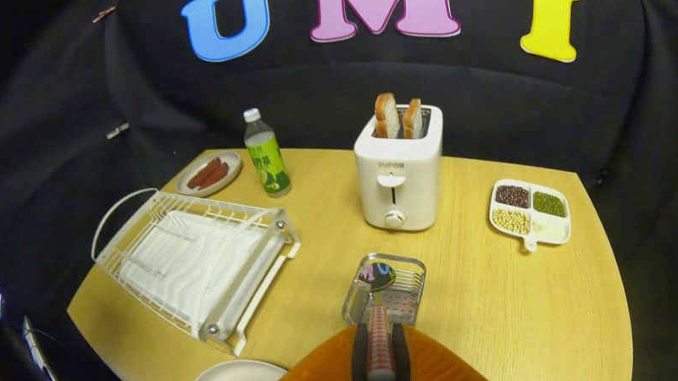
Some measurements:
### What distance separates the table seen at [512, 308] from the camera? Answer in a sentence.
The depth of the table seen at [512, 308] is 27.5cm.

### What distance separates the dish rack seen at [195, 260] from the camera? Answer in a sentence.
The depth of the dish rack seen at [195, 260] is 44.7cm.

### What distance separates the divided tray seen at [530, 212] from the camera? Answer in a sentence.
The depth of the divided tray seen at [530, 212] is 38.0cm.

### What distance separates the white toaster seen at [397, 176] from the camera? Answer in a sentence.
The depth of the white toaster seen at [397, 176] is 36.9cm.

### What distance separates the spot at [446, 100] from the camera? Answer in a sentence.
The depth of the spot at [446, 100] is 61.6cm.

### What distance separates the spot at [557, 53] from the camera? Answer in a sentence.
The depth of the spot at [557, 53] is 42.4cm.

